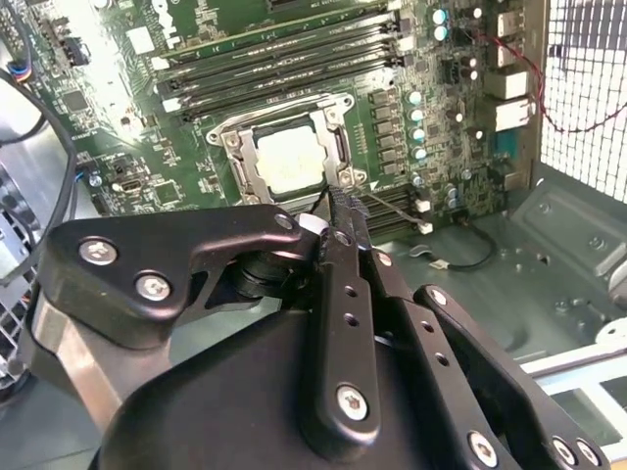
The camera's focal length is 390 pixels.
Where along the depth axis is point (417, 368), counting from the camera?
About 8.0 centimeters from the camera.
Need to know the nearer one: point (569, 180) or point (280, 332).
Point (280, 332) is the nearer one.
How far does point (235, 25) sit from point (508, 455)?
Around 24.8 centimeters.
